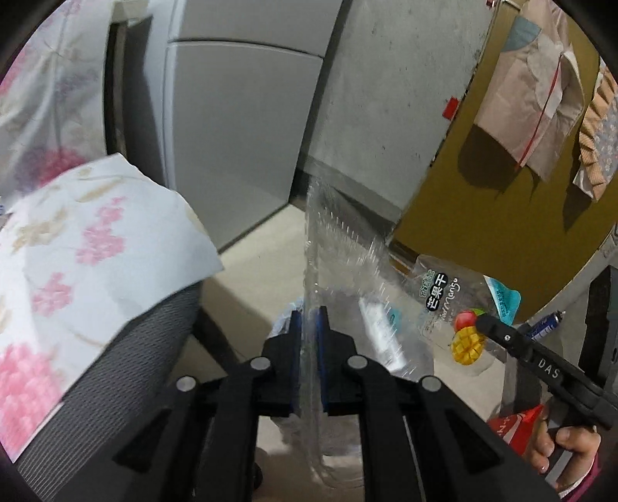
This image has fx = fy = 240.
Determine whether pixel column 261, row 174 or pixel column 180, row 152 is closer to the camera.
pixel column 180, row 152
how far between pixel column 277, row 256 and pixel column 261, row 174
27.0 centimetres
camera to pixel column 440, row 100 distance pls
52.1 centimetres
What's the spatial distance between pixel column 205, row 71 and pixel column 440, row 100?
64.9 centimetres
Does the camera see pixel column 205, row 71 from a shorter distance than pixel column 213, row 95? Reply YES or NO.
YES
